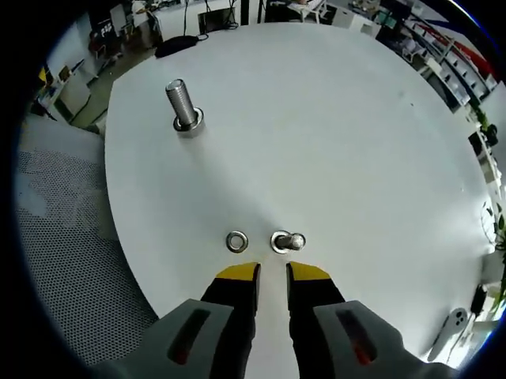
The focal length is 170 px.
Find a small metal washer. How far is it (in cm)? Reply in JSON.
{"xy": [236, 233], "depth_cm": 14.0}
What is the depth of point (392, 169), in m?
0.179
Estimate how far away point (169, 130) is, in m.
0.170
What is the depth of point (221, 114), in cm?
18.1
